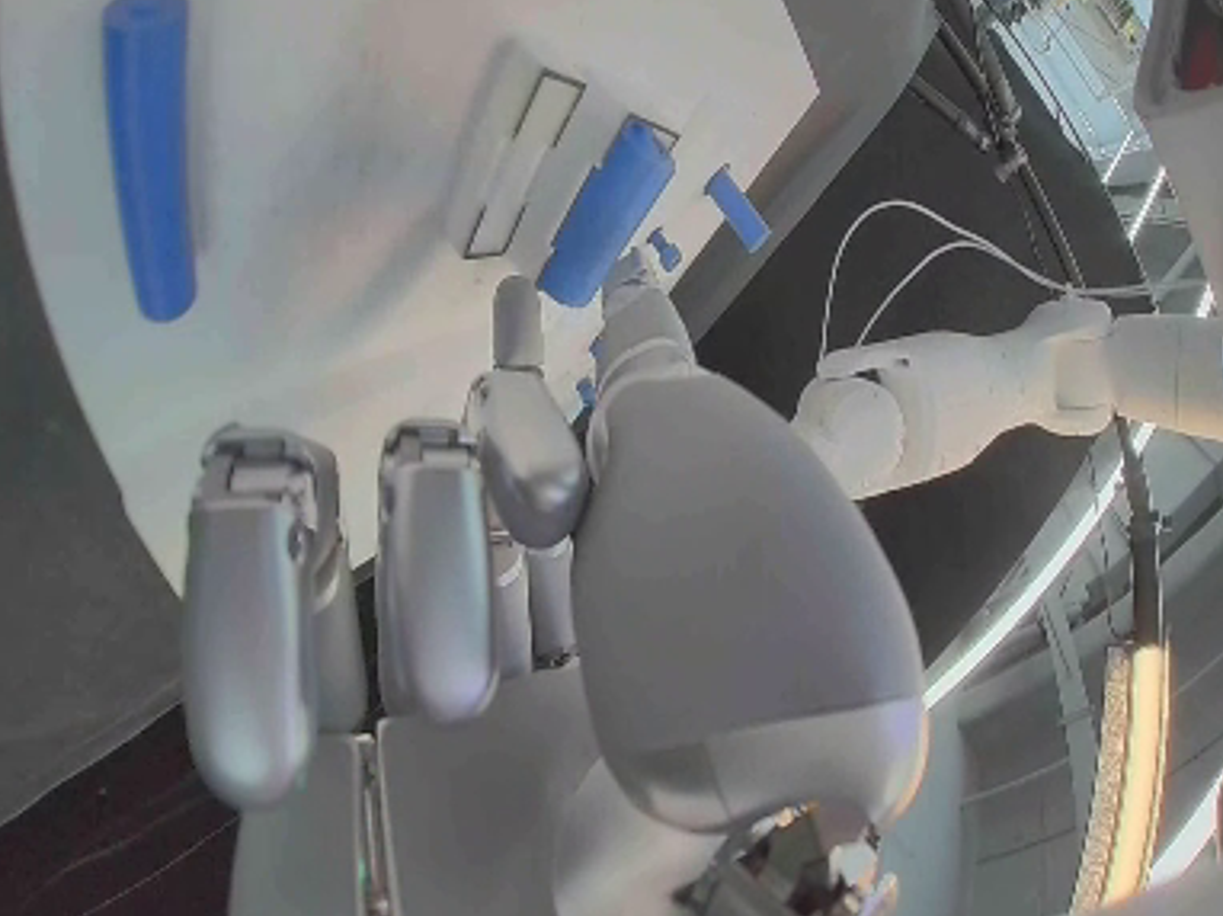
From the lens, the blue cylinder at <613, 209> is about 5.6 in away.
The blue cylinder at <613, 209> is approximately 0.9 in in width.
